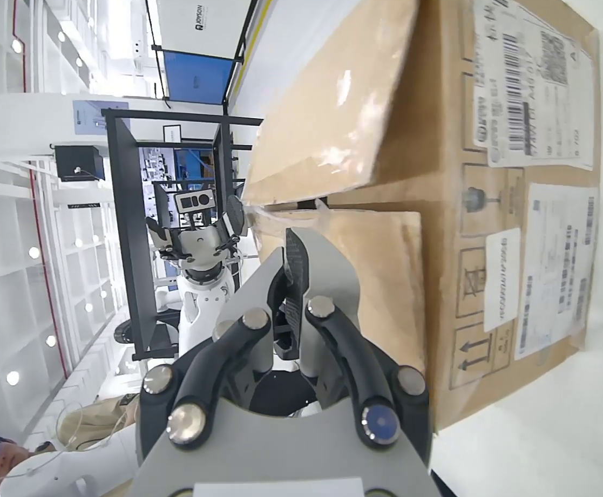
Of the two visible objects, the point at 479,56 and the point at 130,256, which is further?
the point at 130,256

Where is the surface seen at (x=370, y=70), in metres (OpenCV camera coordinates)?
(0.034, -0.089, 0.125)

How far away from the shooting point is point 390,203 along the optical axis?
145mm

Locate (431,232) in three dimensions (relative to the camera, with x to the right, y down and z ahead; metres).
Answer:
(0.061, -0.007, 0.125)

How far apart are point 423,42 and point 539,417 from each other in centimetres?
32.3

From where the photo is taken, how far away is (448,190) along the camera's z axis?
0.12m

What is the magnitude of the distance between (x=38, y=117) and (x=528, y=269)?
12.805 feet

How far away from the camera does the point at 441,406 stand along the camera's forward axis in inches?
5.38

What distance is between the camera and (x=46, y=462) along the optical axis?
38.8 centimetres

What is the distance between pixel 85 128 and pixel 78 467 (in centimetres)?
333.5

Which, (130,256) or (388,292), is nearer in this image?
(388,292)

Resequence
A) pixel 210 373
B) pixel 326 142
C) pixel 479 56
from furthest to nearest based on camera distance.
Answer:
pixel 326 142, pixel 479 56, pixel 210 373

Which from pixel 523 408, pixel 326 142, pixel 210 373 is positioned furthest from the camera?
pixel 523 408

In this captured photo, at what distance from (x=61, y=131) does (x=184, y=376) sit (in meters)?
3.71

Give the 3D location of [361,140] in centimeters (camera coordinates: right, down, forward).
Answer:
(2.9, -5.3, 12.6)

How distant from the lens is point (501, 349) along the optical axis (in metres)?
0.15

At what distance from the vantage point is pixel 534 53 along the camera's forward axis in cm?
12.6

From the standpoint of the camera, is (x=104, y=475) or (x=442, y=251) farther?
(x=104, y=475)

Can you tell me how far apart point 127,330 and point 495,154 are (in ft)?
5.63

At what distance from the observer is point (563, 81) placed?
139 millimetres

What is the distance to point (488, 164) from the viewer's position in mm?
123

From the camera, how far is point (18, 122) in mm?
2357

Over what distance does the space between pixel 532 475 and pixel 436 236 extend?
0.30 m
